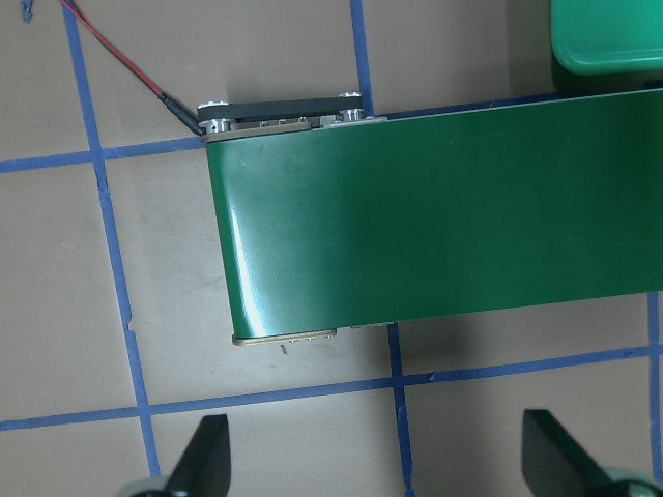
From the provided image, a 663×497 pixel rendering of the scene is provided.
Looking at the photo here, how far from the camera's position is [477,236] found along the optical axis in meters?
0.358

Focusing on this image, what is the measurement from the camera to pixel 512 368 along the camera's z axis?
1.469 ft

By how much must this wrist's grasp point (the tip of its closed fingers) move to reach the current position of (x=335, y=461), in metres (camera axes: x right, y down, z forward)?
(-0.012, 0.145, 0.300)

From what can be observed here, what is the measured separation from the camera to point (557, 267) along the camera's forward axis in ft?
1.186

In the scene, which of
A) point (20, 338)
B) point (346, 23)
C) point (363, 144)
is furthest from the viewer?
point (20, 338)

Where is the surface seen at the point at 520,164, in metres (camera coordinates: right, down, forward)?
(0.137, -0.064, 0.353)

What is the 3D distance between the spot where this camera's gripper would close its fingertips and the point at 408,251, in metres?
0.211

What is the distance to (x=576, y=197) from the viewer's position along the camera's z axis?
357mm

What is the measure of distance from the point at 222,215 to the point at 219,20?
6.86 inches

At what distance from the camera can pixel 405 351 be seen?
44.5 centimetres

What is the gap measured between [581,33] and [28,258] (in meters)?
0.519

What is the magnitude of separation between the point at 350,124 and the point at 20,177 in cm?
29.7

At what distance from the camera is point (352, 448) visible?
45.8cm

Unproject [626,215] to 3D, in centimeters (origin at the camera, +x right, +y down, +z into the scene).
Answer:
(21.9, -2.6, 36.0)

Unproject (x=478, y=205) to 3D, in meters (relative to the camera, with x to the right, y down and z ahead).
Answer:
(0.106, -0.033, 0.356)

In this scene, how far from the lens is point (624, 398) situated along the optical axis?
45.3 cm

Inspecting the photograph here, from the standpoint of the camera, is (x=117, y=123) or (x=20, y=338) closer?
(x=117, y=123)

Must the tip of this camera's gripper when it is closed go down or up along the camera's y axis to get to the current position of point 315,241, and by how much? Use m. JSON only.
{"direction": "up", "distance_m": 0.064}

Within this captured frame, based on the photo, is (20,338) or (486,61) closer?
(486,61)

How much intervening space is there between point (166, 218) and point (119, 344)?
0.412 ft

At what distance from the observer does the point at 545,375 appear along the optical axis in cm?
44.9

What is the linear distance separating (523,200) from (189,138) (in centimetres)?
27.9

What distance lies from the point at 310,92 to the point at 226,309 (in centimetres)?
20.6

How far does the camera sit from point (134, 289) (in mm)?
435

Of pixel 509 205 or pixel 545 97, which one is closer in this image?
pixel 509 205

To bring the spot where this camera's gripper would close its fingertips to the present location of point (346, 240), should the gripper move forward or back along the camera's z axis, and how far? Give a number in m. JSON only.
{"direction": "forward", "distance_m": 0.197}

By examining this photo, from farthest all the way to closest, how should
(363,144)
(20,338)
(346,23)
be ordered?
(20,338) > (346,23) > (363,144)
